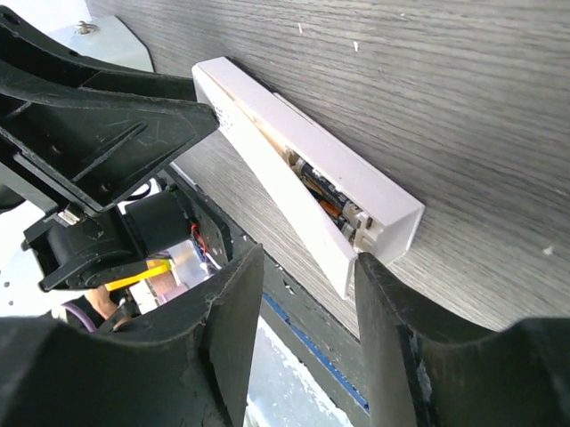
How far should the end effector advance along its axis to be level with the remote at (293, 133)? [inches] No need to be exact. 2 inches
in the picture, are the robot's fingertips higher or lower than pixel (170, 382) higher
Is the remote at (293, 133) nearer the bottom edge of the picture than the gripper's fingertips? no
